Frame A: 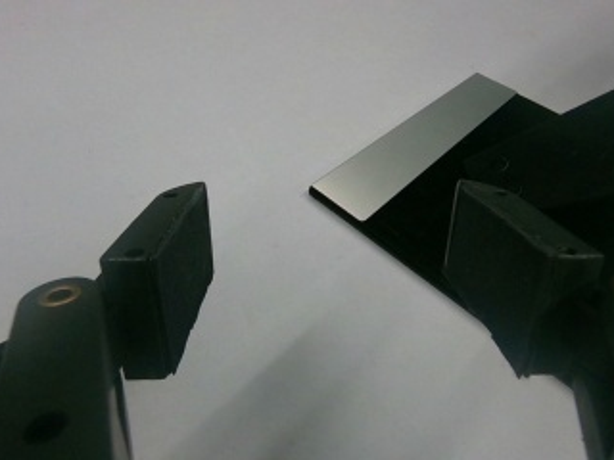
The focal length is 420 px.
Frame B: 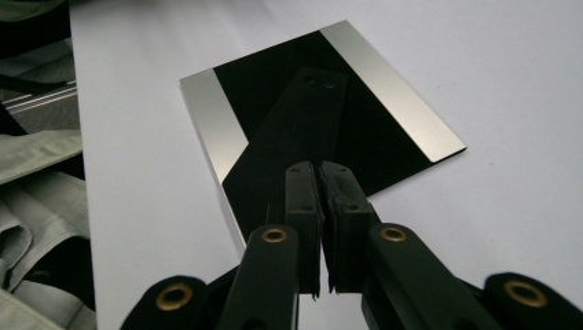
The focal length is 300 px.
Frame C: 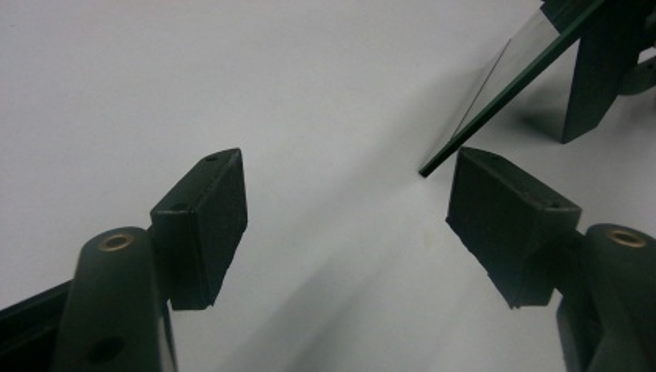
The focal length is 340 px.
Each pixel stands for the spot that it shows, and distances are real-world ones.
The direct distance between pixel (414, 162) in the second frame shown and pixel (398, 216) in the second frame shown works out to 4.0 centimeters.
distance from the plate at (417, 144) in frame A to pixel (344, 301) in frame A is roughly 10.5 centimeters
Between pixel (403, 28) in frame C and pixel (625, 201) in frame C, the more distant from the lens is pixel (403, 28) in frame C.
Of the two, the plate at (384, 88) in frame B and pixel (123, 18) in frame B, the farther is pixel (123, 18) in frame B.
